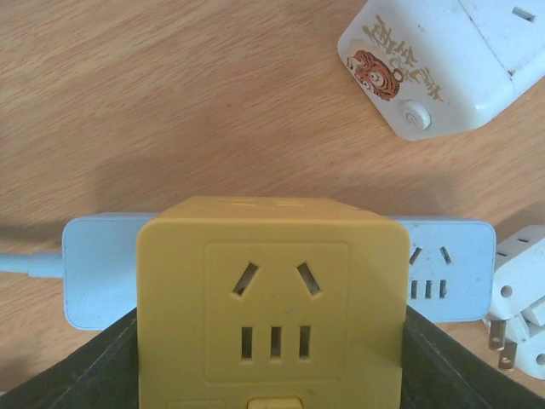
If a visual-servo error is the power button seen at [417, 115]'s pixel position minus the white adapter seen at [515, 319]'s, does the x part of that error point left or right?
Left
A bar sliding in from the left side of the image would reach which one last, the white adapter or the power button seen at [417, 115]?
The white adapter
